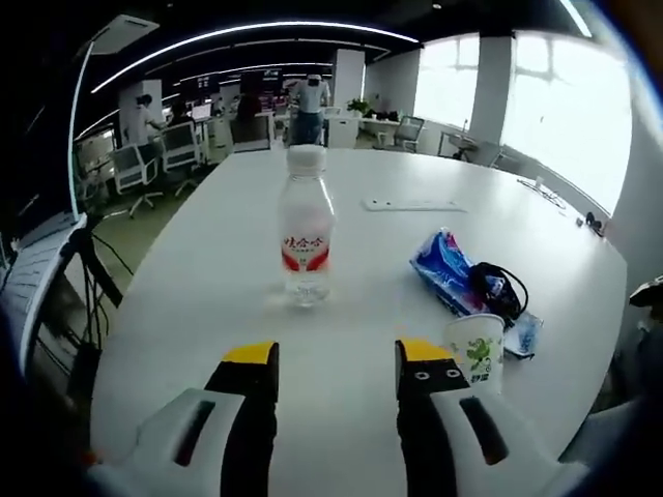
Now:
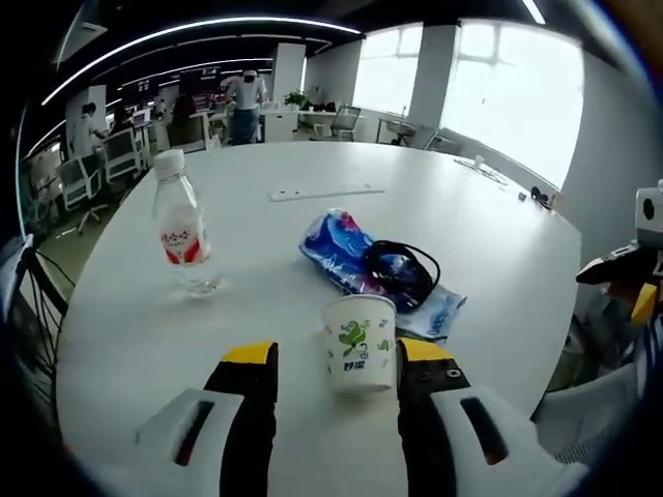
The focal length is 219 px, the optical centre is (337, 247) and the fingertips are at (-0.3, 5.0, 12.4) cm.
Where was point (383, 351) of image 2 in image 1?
[500, 365]
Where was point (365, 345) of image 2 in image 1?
[489, 359]
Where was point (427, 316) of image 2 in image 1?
[516, 335]
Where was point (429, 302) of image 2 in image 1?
[517, 323]
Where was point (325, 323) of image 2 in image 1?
[449, 339]
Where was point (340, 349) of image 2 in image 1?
[468, 363]
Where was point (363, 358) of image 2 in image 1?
[487, 371]
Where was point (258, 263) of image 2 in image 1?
[365, 274]
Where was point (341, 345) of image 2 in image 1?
[468, 360]
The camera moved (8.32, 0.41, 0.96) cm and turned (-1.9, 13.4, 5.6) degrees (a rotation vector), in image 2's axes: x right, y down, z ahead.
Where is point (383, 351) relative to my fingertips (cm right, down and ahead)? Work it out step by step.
Match in image 1: (500, 365)
Lens distortion: too large to triangulate
Depth ~ 16.0 cm
Right of the camera ~ 3.7 cm
Down from the camera ~ 8.4 cm
Offset = (right, down, depth) - fingertips = (3.7, 8.4, 16.0) - (-0.3, 5.0, 12.4) = (4.0, 3.4, 3.6) cm
Between the fingers? no
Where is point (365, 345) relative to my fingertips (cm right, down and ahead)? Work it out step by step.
Match in image 1: (489, 359)
Lens distortion: too large to triangulate
Depth ~ 16.0 cm
Right of the camera ~ 2.2 cm
Down from the camera ~ 7.7 cm
Offset = (right, down, depth) - fingertips = (2.2, 7.7, 16.0) - (-0.3, 5.0, 12.4) = (2.5, 2.7, 3.6) cm
Between the fingers? no
